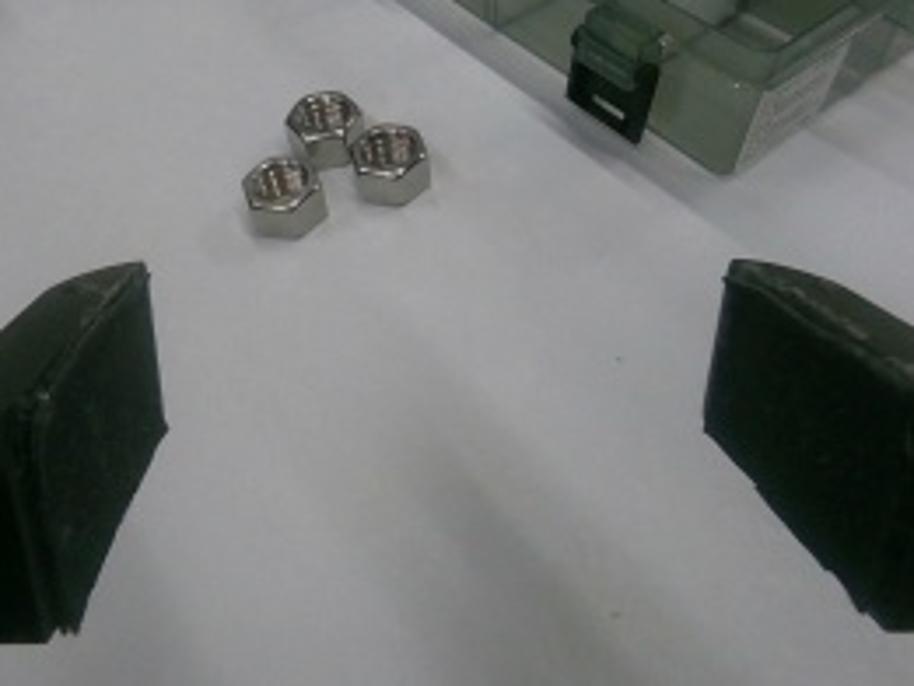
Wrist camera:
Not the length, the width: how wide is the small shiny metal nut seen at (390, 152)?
0.8 inches
